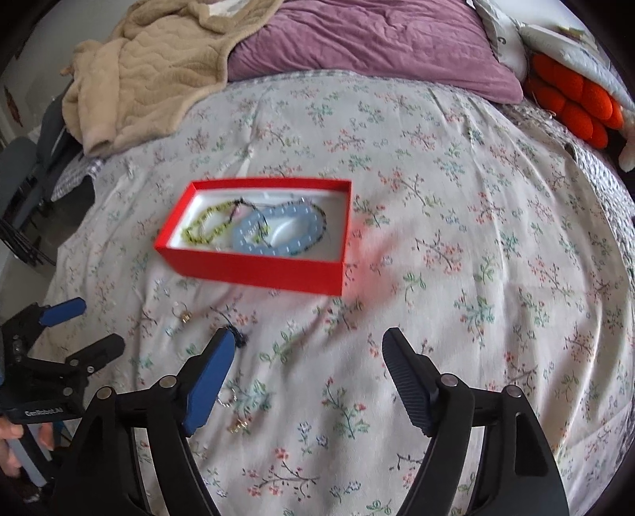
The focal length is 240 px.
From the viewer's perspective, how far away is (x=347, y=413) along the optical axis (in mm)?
164

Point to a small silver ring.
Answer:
[228, 397]

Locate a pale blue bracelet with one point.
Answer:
(277,235)

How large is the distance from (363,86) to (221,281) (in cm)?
41.7

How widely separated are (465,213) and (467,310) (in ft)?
0.396

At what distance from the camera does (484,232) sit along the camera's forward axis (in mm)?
223

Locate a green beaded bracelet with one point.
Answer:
(206,228)

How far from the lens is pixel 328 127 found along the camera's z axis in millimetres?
330

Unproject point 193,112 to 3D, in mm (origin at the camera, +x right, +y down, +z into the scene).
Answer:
(-255, -340, 407)

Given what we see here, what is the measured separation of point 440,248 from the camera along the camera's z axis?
0.735ft

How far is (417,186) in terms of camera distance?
263mm

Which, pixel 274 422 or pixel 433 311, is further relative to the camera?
pixel 433 311

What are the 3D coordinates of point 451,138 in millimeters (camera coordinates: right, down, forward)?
(214, -199, 289)

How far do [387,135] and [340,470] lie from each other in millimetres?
403

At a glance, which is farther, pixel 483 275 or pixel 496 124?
pixel 496 124

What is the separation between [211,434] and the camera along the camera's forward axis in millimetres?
162

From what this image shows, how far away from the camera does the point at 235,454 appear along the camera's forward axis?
5.94 inches

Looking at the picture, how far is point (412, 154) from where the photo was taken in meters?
0.290

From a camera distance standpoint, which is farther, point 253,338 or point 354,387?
point 253,338

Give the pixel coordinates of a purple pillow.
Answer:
[376, 43]

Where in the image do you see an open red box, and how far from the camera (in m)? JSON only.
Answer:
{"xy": [253, 271], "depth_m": 0.204}

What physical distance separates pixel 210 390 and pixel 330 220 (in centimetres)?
17.2

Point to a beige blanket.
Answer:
(151, 79)
